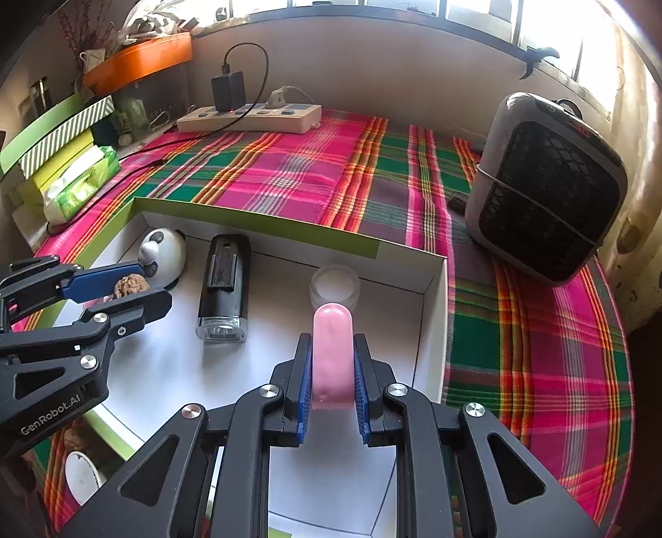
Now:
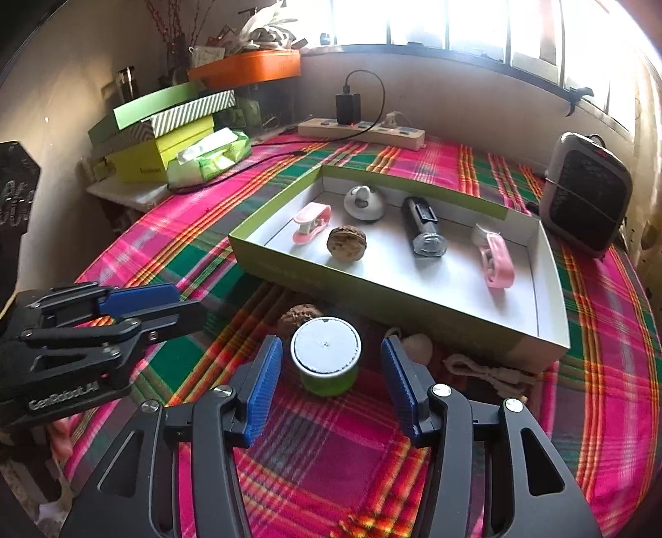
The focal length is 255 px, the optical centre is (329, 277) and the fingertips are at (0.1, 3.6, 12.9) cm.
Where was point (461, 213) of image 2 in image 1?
[306, 251]
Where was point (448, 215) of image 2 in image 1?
[286, 254]
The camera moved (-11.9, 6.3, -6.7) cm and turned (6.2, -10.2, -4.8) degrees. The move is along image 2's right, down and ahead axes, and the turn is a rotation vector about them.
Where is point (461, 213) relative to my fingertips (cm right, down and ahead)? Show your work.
Match in image 1: (306, 251)
Lens distortion: too large to triangulate
Depth by eye: about 22.2 cm
Right of the camera: about 13.1 cm
Down from the camera: about -6.3 cm
From the fingertips = (right, down, depth) - fingertips = (13.1, -6.3, 22.2) - (0.1, 3.6, 12.9) = (13.0, -9.9, 9.3) cm
Would the fingertips close on that exact spot? no
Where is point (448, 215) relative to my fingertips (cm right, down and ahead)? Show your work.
Match in image 1: (286, 254)
Lens distortion: too large to triangulate
Depth by eye: about 23.0 cm
Right of the camera: about 11.9 cm
Down from the camera: about -6.2 cm
From the fingertips = (right, down, depth) - fingertips = (11.9, -6.2, 23.0) - (0.1, 3.6, 12.9) = (11.8, -9.8, 10.1) cm
Would the fingertips close on that exact spot? no
